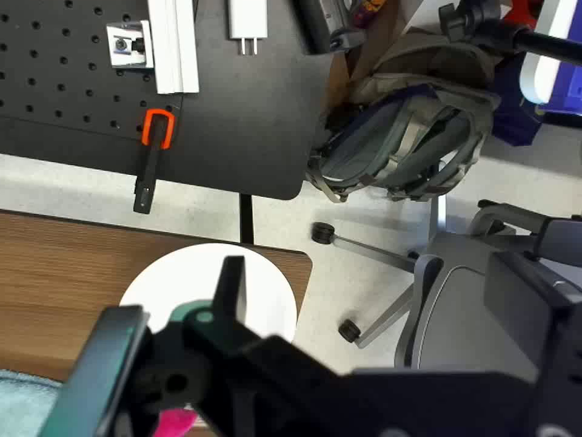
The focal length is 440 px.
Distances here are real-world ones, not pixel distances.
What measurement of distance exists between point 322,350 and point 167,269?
3.132 feet

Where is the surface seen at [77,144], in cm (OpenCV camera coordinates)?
(-21.8, -7.6, 45.5)

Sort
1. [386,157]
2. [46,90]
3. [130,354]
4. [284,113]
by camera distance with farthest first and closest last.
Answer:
1. [386,157]
2. [284,113]
3. [46,90]
4. [130,354]

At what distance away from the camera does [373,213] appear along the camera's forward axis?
1.297 m

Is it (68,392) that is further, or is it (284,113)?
(284,113)

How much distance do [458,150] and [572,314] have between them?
38.95 inches

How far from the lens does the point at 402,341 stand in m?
0.986

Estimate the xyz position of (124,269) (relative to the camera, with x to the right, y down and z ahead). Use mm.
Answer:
(-200, 62, 535)

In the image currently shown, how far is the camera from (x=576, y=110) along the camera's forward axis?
0.499m

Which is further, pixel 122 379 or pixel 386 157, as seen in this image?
pixel 386 157

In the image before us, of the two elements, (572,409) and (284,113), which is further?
(284,113)

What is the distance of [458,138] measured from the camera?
1008 mm

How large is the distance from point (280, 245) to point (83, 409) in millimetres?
1165

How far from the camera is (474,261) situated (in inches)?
32.08

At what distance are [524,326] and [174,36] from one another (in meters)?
0.419

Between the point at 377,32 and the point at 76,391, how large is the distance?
3.469ft

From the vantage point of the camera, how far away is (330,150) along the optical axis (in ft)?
3.486

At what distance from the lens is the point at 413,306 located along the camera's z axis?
37.71 inches

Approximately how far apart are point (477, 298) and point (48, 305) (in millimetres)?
678

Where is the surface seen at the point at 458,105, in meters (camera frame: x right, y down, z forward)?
(0.366, -0.247, 0.972)

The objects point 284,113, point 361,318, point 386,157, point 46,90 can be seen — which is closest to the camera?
point 46,90

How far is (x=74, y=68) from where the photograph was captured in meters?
0.437

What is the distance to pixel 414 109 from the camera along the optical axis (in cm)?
96.0
